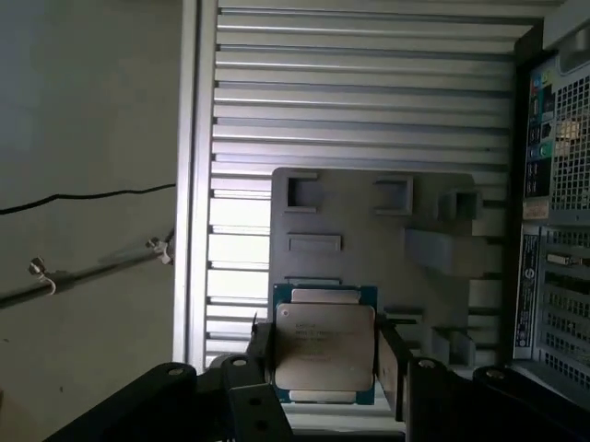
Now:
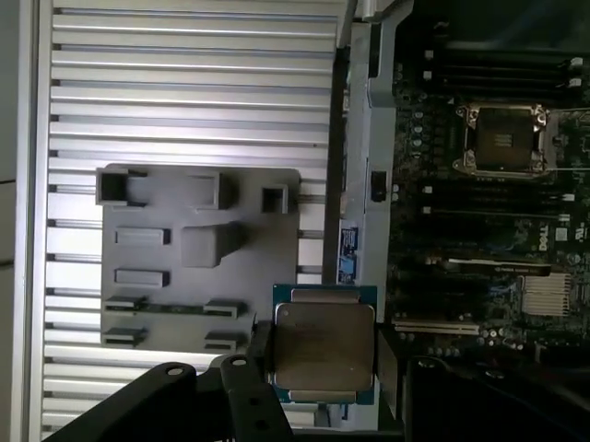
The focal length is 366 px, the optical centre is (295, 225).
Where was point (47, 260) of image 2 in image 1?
[208, 267]
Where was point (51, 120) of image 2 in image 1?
[213, 123]
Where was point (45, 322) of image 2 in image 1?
[206, 332]
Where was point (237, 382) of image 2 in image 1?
on the gripper
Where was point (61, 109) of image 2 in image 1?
[224, 111]
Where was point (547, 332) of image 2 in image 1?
out of view
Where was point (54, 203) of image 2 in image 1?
[216, 208]
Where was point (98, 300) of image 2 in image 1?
[263, 309]
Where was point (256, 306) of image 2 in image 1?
[429, 313]
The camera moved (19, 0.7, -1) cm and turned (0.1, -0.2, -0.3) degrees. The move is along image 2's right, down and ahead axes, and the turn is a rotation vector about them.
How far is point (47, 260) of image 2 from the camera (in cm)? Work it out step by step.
In image 1: (208, 267)
Lens distortion: small
Without the rotation = (208, 267) rotated by (-0.1, 0.2, 0.3) degrees = (209, 267)
Parallax in x = 209 - 47 = 162 px
Pixels from centre = 209 - 295 = -86 px
Depth = (focal length * move right - pixels from centre * move ahead) / parallax = (366 * 19 - (-86) * (-1)) / 162 = (6954 - 86) / 162 = 6868 / 162 = 42.4 cm
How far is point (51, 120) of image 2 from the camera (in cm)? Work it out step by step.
In image 1: (213, 123)
Lens distortion: small
Without the rotation = (213, 123) rotated by (-0.1, 0.2, 0.3) degrees = (215, 123)
Parallax in x = 215 - 51 = 164 px
Pixels from centre = 215 - 295 = -80 px
Depth = (focal length * move right - pixels from centre * move ahead) / parallax = (366 * 19 - (-80) * (-1)) / 164 = (6954 - 80) / 164 = 6874 / 164 = 41.9 cm
